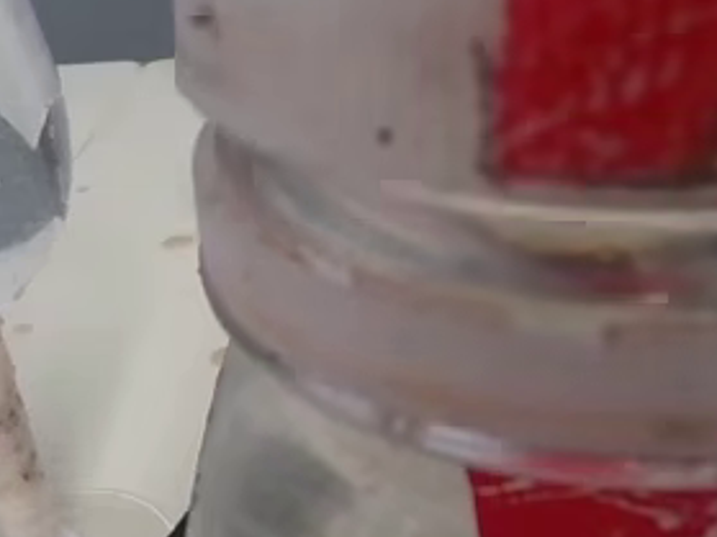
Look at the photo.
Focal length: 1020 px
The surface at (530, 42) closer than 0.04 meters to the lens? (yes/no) no
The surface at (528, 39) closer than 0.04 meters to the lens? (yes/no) no
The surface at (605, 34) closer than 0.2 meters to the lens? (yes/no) yes
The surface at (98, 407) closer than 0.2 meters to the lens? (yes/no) no
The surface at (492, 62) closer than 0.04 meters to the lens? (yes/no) no
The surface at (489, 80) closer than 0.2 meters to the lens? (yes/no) yes
